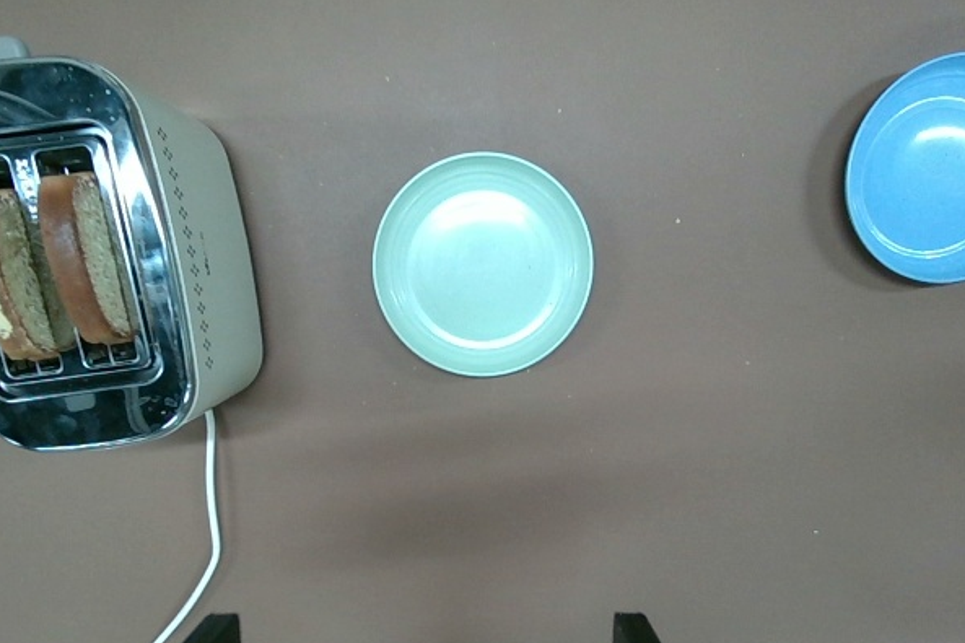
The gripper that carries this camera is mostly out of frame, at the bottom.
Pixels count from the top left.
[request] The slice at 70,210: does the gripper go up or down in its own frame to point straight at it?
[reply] up
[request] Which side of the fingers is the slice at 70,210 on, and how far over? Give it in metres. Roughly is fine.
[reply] left: 0.22
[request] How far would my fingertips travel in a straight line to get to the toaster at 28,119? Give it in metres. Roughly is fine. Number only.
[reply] 0.41
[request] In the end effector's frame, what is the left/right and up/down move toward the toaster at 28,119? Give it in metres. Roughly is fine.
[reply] left: 0.26 / up: 0.21
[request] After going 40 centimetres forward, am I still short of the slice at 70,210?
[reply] No.
